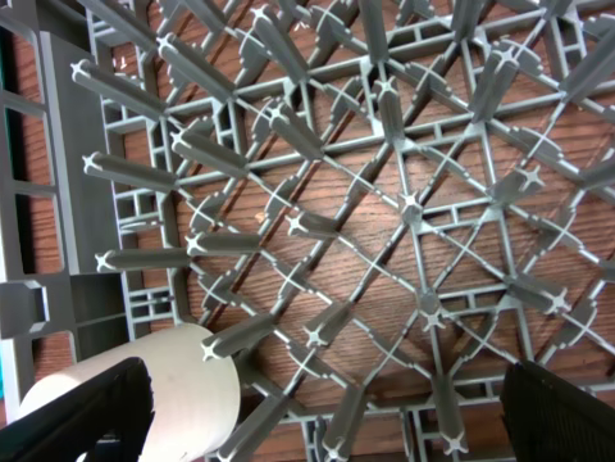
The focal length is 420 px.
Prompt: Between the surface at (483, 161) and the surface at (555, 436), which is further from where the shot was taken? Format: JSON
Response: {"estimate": "surface at (483, 161)"}

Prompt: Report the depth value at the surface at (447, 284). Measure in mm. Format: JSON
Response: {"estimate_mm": 258}

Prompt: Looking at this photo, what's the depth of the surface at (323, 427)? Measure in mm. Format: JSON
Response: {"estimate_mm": 270}

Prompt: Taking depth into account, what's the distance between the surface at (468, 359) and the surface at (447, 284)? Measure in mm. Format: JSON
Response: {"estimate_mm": 48}

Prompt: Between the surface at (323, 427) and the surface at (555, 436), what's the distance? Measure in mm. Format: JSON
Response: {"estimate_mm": 219}

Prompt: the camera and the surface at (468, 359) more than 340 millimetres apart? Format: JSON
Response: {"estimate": false}

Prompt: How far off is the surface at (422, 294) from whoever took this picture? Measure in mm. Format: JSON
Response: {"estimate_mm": 253}

